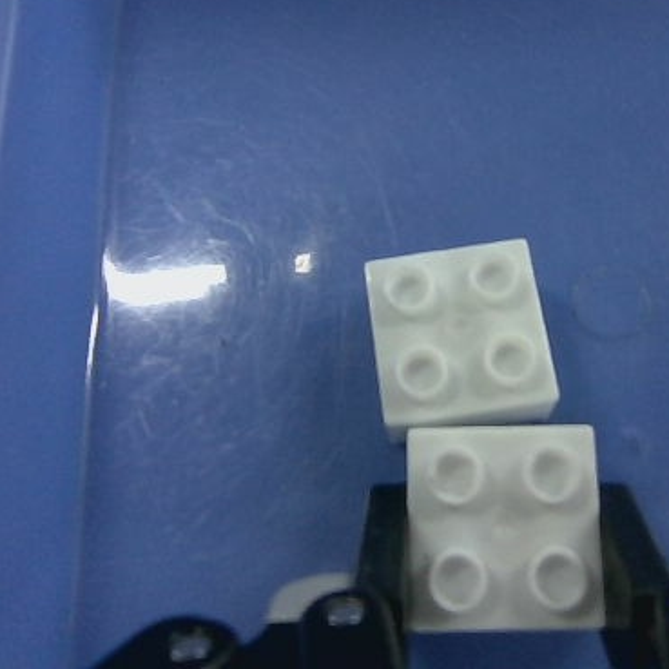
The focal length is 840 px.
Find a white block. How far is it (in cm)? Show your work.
Location: (503, 497)
Opposite edges: (503, 426), (507, 629)
Size in pixels = √((507 - 503)² + (629 - 426)²) = 203 px
Physical size ≈ 3.1 cm
Distance = focal length × physical size / size in pixels = 840 × 3.1 / 203 = 12.8 cm
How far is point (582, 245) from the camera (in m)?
0.18
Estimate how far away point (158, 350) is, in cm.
17.6
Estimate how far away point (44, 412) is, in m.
0.16
